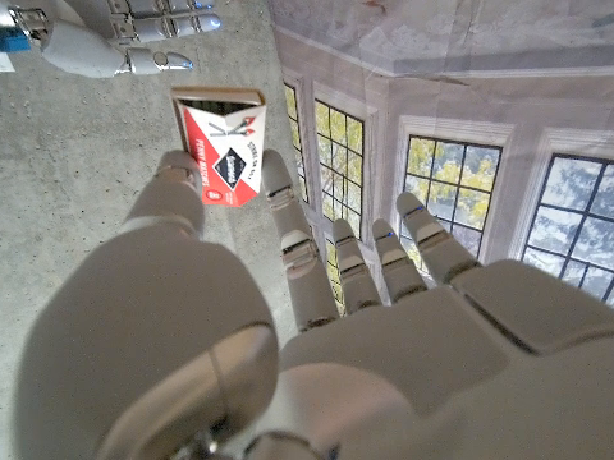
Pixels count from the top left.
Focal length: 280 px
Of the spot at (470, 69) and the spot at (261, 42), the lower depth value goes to the spot at (470, 69).
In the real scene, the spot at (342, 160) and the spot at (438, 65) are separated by 11.1 inches, point to point.
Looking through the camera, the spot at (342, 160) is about 27.4 inches away.
